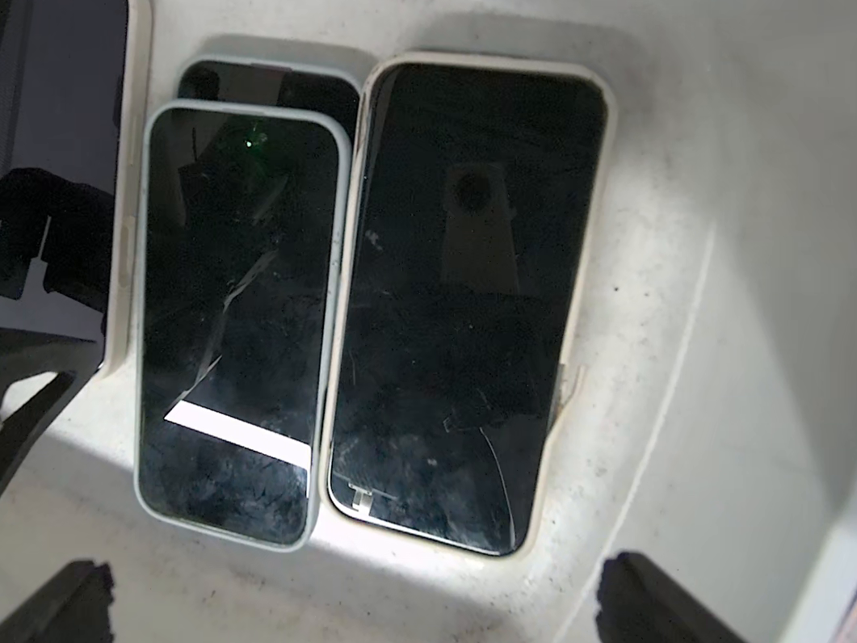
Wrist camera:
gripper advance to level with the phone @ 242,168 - 126mm.
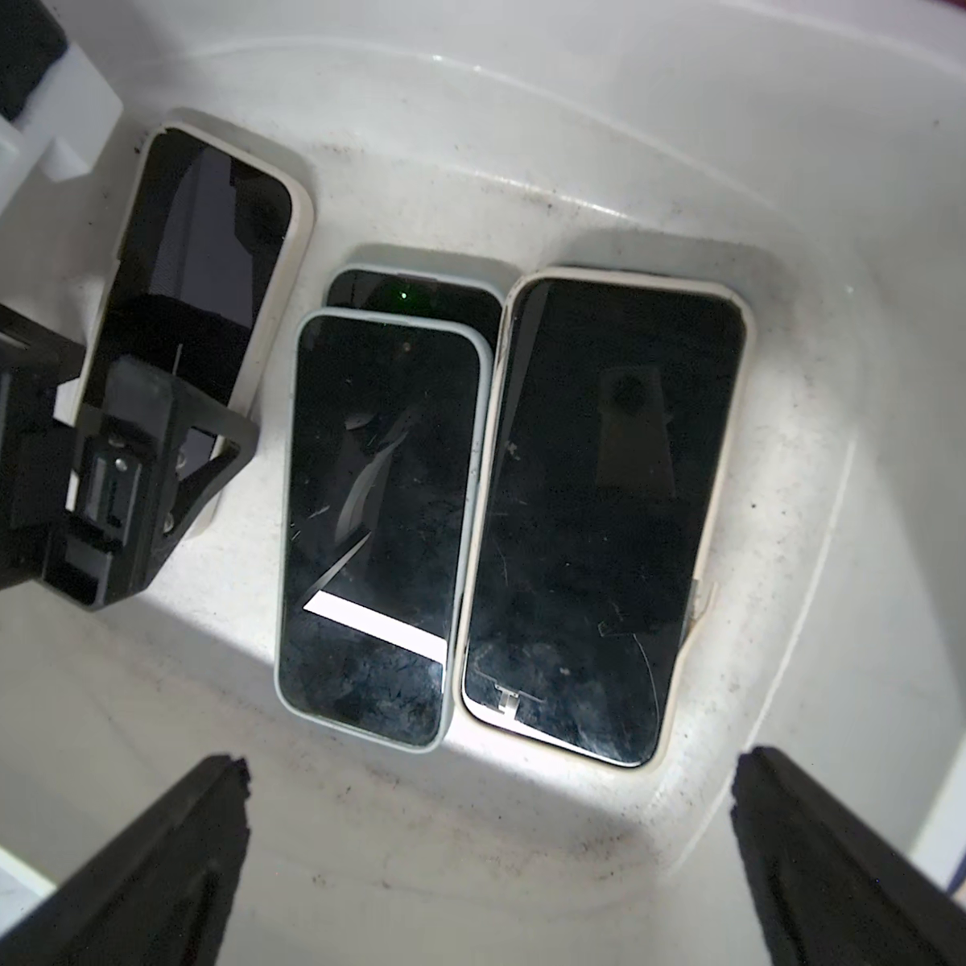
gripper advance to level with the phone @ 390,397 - 127mm.
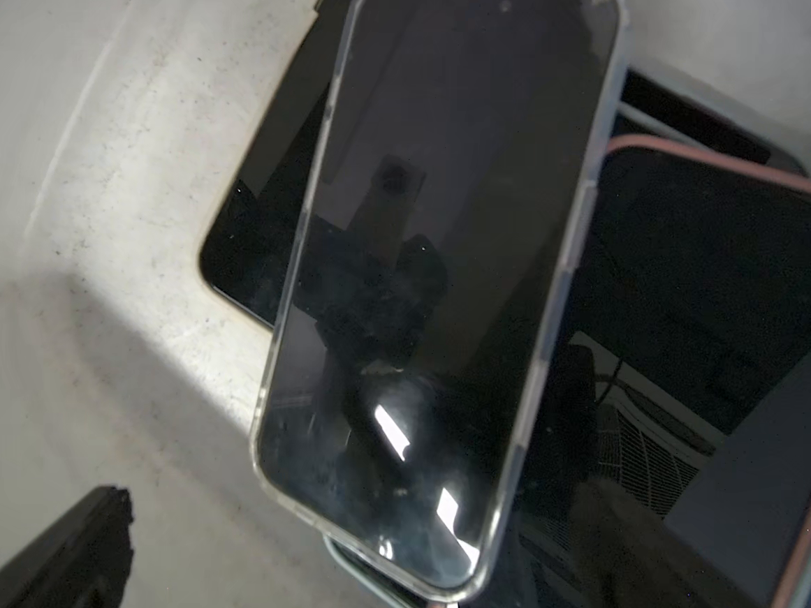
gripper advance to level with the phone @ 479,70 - 83mm.
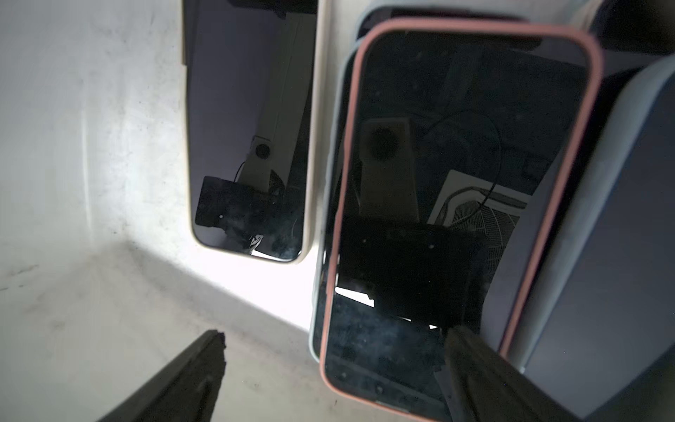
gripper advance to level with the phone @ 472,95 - 34mm.
